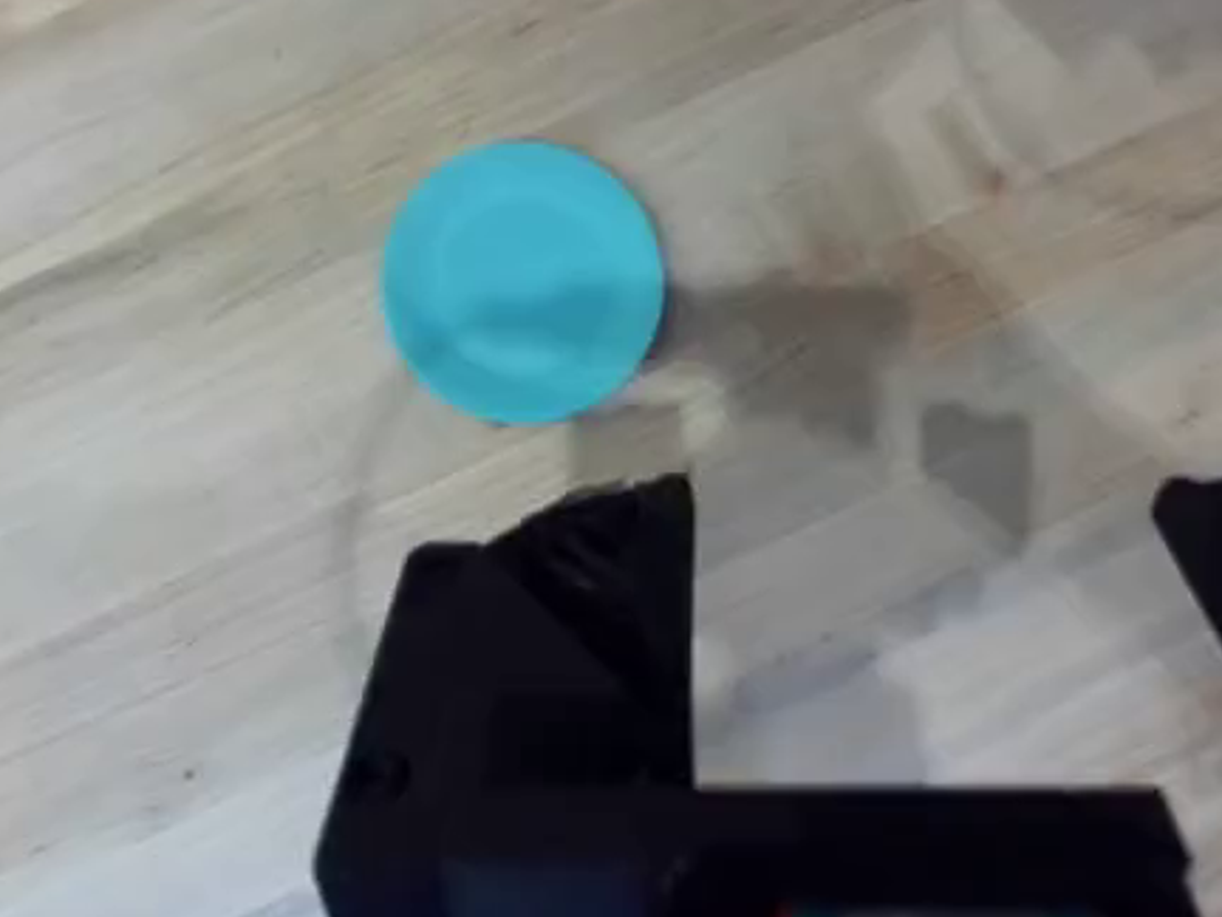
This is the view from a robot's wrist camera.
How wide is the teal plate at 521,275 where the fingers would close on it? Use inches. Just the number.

4.6

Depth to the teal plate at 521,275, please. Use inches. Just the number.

16.6

